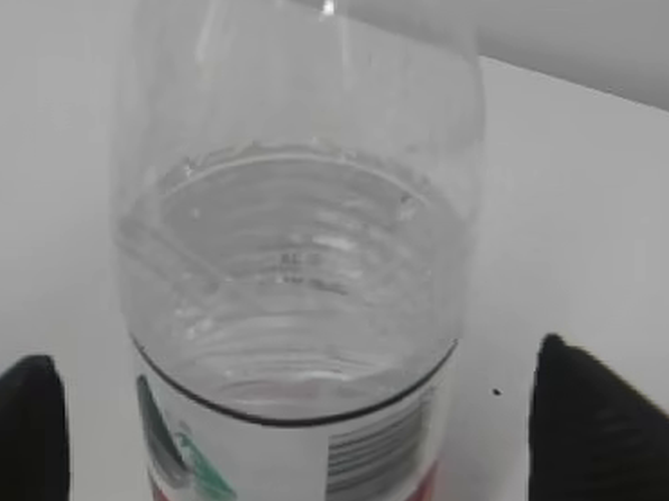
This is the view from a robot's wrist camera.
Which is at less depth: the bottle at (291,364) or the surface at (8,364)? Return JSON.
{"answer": "bottle at (291,364)"}
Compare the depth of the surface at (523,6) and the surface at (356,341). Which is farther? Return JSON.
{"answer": "surface at (523,6)"}
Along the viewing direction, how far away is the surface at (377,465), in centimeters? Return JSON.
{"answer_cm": 15.1}
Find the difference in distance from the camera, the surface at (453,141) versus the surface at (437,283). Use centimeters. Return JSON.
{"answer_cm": 8.0}
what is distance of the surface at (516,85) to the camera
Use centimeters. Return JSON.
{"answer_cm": 47.0}
